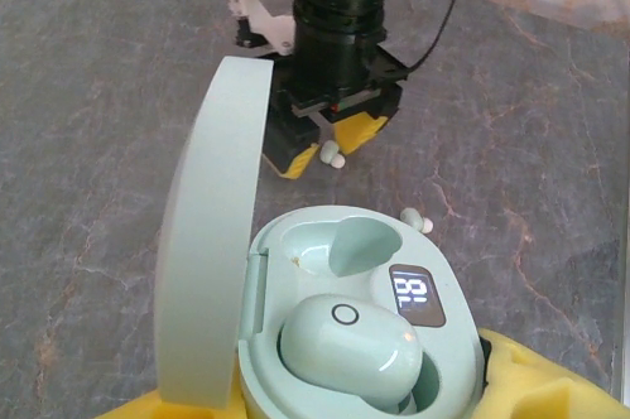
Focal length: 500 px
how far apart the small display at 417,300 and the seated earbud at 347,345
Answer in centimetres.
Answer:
It comes to 2.2 cm.
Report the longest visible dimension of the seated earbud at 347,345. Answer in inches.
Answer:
It comes to about 0.8 in.
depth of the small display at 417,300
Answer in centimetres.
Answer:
The small display at 417,300 sits about 8.8 cm away.
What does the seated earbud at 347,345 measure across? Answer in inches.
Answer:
Around 0.5 in, I'd say.
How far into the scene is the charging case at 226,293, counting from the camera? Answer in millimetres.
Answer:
Estimated at 61 mm.
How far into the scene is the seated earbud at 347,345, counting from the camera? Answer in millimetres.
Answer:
70 mm from the camera.
